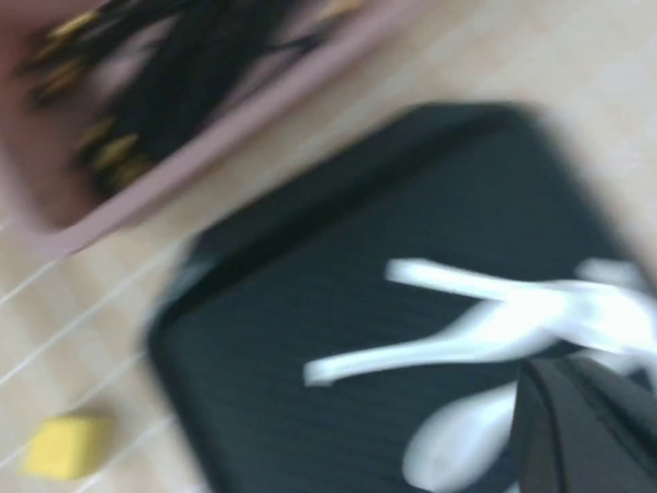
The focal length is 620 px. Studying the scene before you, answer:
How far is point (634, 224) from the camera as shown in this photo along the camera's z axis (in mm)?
398

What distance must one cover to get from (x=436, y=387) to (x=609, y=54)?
243 mm

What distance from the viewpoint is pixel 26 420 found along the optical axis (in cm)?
40.5

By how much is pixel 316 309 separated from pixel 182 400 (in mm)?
106

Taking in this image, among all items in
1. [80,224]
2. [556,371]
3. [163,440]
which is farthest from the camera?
[163,440]

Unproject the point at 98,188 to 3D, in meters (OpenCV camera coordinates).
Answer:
(-0.152, -0.038, 0.405)

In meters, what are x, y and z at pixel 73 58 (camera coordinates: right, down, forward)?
(-0.181, -0.133, 0.435)

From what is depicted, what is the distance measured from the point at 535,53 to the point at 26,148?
0.33 m

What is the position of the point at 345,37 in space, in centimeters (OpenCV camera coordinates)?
(1.0, -11.8, 35.2)

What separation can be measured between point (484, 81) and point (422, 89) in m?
0.04

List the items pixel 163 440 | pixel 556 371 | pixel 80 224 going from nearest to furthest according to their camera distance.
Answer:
pixel 556 371 < pixel 80 224 < pixel 163 440

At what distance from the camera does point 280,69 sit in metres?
0.43

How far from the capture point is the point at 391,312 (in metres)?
0.40

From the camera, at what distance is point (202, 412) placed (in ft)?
1.30

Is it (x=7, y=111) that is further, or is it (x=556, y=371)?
(x=7, y=111)

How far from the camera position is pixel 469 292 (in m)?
0.40

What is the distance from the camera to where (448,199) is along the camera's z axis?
407 millimetres

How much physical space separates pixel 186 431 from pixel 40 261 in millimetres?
157

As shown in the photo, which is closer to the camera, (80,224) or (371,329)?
(80,224)

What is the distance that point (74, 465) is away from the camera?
0.38m

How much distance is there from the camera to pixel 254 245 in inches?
16.02

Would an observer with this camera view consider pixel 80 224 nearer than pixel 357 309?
Yes

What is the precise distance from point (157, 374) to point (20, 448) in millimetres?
103
